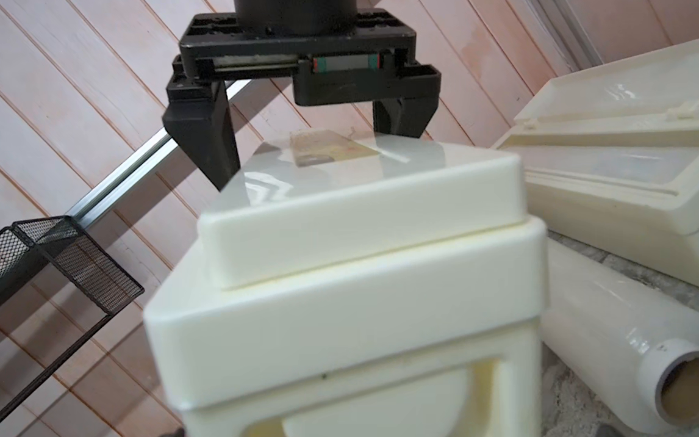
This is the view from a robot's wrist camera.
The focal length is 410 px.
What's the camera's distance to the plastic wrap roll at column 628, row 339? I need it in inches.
around 7.9 in

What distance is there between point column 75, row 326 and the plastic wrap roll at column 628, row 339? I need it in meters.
around 0.664 m

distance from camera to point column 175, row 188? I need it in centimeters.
around 61.3 cm

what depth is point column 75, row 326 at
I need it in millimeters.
around 606 mm

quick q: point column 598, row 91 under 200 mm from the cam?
nope

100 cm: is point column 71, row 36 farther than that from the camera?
nope

